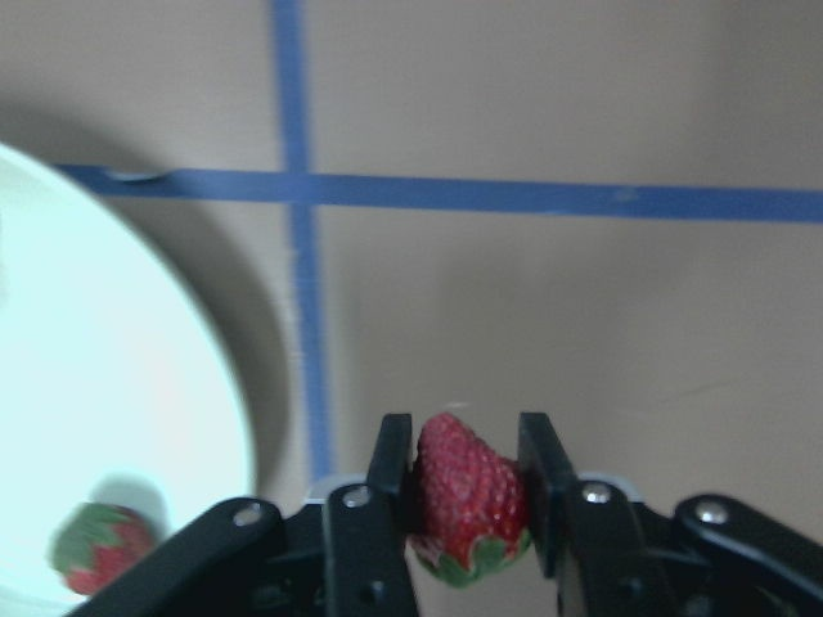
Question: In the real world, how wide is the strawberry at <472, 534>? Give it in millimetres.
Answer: I'd estimate 23 mm.

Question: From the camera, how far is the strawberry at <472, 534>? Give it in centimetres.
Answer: It's about 12.0 cm away.

